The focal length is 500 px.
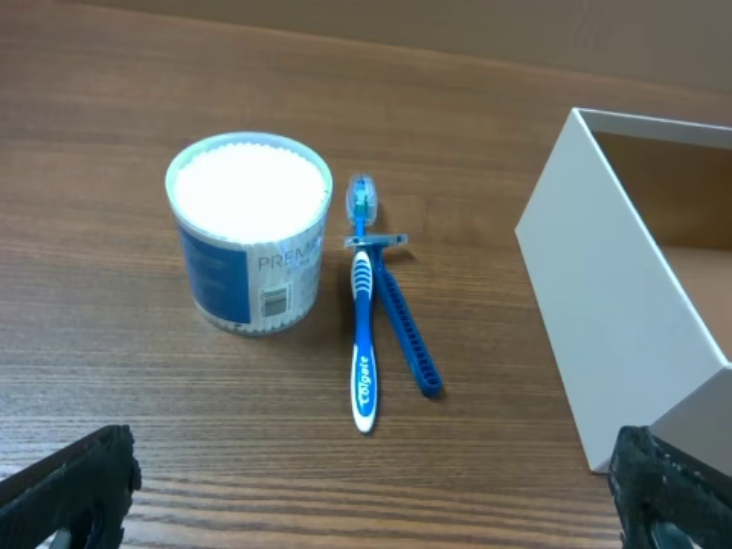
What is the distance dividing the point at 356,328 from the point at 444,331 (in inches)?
2.21

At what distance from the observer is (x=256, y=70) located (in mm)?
488

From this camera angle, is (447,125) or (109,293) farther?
(447,125)

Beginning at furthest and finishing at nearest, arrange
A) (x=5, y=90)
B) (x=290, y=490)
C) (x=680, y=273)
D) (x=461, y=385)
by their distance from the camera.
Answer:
(x=5, y=90) → (x=680, y=273) → (x=461, y=385) → (x=290, y=490)

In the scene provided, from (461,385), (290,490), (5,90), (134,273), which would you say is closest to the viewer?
(290,490)

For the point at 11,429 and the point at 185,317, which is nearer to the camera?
the point at 11,429

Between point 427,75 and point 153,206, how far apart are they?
330 millimetres

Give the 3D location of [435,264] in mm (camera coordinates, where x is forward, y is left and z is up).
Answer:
(337, -48, 7)

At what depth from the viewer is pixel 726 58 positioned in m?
0.582

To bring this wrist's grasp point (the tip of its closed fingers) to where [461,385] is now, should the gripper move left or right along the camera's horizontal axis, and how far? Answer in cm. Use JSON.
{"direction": "right", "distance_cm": 5.2}

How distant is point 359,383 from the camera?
10.16 inches

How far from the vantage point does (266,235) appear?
22.7 cm

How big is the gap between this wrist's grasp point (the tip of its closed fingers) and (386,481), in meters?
0.153

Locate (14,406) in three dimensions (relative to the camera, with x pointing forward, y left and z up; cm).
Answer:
(23.5, 16.6, -6.2)

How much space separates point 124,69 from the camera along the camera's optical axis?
456mm

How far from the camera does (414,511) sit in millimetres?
226

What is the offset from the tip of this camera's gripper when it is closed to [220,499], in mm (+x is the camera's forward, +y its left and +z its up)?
(124, 65, -66)

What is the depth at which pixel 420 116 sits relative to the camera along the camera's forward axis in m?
0.471

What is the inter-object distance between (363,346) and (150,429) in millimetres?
112

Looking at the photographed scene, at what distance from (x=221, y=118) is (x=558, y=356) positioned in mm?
327

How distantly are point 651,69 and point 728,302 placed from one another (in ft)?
1.241

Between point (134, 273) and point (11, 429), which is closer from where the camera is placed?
point (11, 429)

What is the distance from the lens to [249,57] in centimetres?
50.5

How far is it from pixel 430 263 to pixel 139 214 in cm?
19.8

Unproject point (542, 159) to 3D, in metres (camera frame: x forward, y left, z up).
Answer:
(0.446, -0.161, 0.105)

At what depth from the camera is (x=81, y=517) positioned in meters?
0.082

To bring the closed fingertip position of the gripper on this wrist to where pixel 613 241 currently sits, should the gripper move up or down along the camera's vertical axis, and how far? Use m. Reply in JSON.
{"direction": "up", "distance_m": 0.050}
